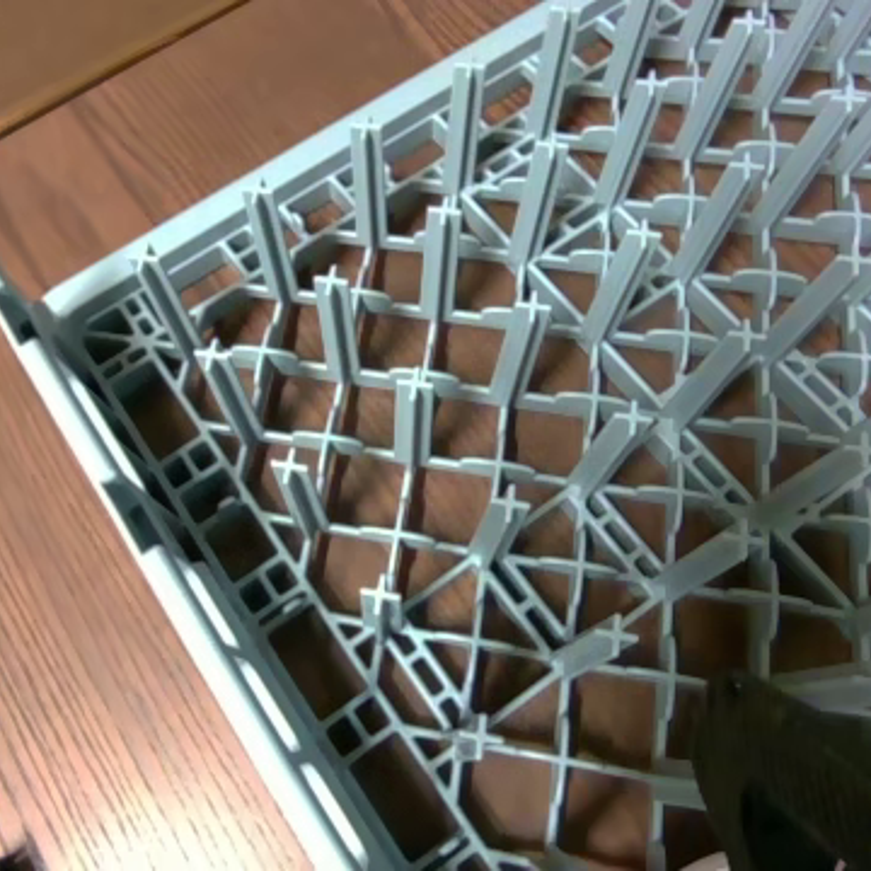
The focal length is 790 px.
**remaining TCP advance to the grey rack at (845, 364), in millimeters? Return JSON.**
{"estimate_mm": 258}

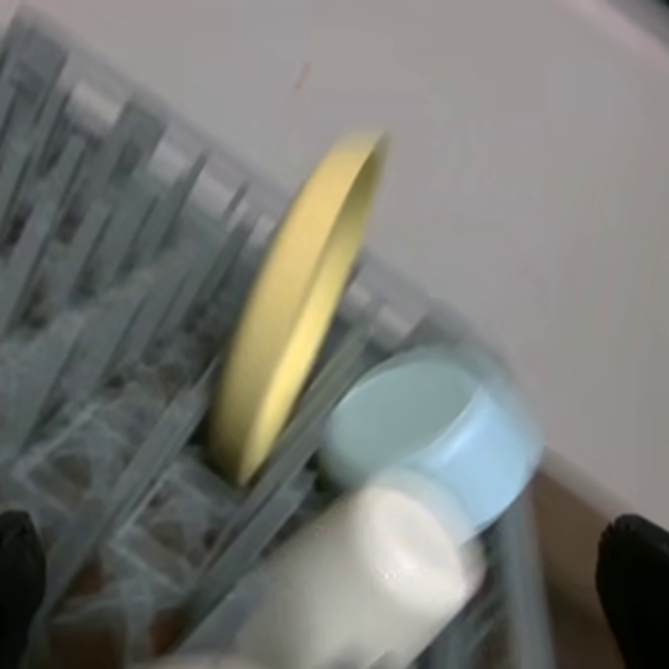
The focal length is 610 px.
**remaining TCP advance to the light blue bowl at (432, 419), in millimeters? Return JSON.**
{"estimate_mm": 195}

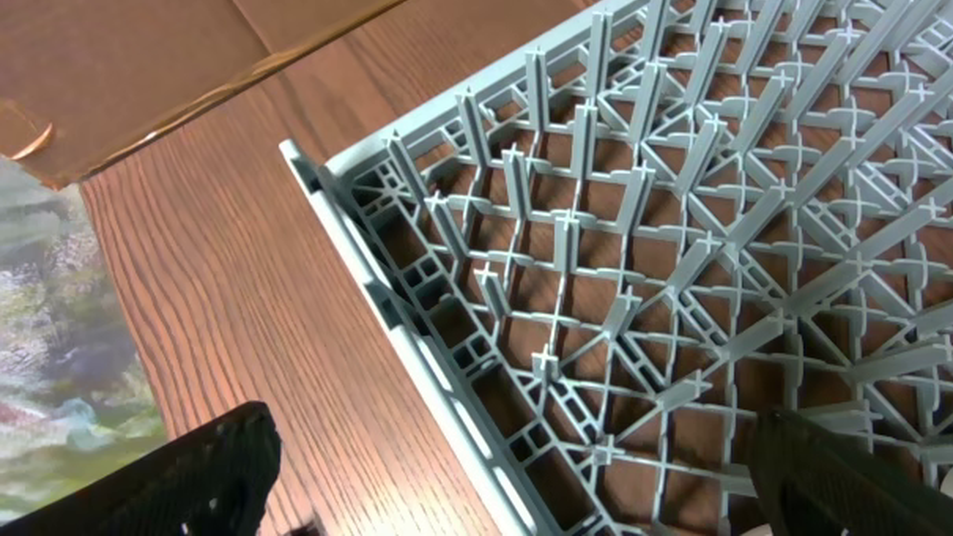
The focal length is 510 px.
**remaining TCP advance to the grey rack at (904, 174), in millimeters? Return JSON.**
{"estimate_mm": 279}

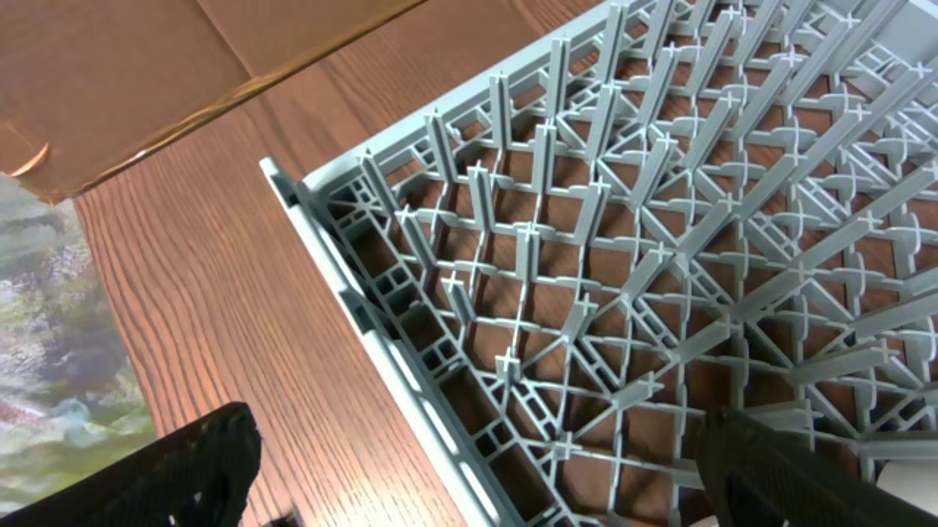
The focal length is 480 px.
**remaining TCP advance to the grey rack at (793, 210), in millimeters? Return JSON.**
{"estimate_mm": 264}

